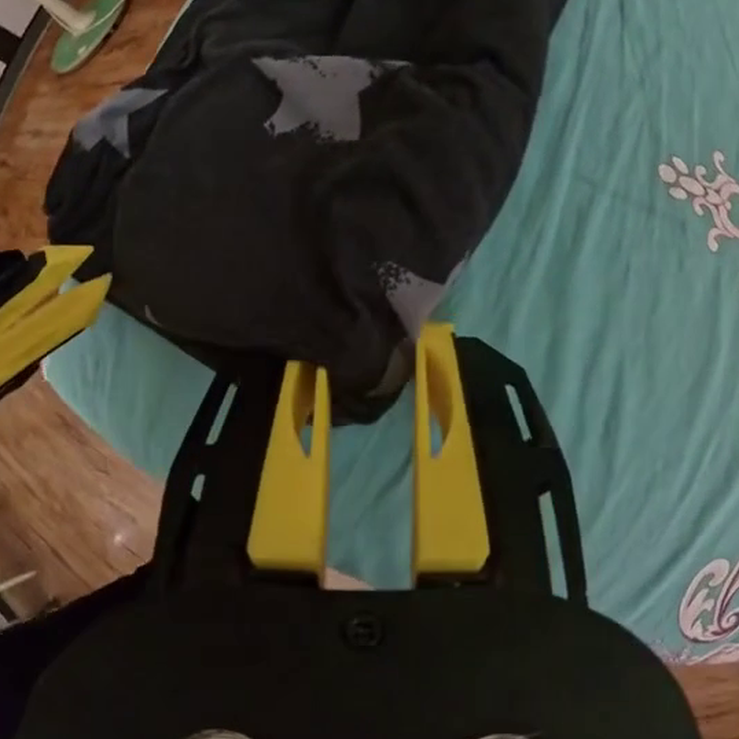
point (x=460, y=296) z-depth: 0.249 m
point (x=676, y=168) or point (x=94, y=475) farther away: point (x=94, y=475)
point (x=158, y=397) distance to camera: 0.296 m
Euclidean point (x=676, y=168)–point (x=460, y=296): 0.205 m
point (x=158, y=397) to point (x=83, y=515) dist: 1.280 m
